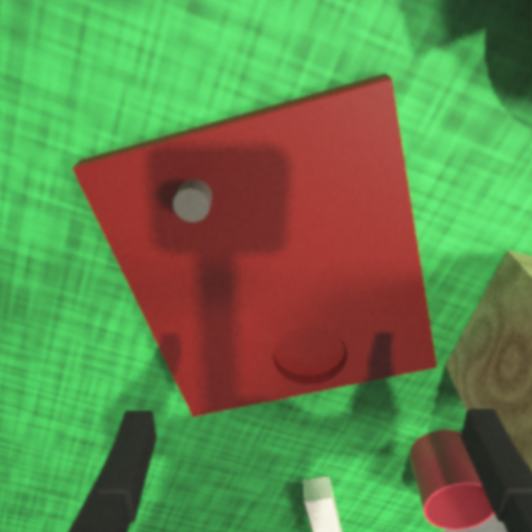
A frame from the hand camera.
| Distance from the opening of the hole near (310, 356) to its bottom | 0.6 centimeters |
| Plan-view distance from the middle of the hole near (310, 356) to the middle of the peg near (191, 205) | 9.5 centimeters |
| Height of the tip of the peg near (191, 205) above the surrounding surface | 1.0 centimeters |
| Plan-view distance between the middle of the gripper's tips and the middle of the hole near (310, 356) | 5.0 centimeters |
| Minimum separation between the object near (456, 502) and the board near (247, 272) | 5.4 centimeters |
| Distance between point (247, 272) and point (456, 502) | 17.9 centimeters |
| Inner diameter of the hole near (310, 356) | 3.5 centimeters |
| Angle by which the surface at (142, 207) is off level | 0 degrees |
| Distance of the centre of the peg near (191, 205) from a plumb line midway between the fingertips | 5.2 centimeters |
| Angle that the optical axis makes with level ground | 60 degrees |
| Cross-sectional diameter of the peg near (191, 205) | 1.4 centimeters |
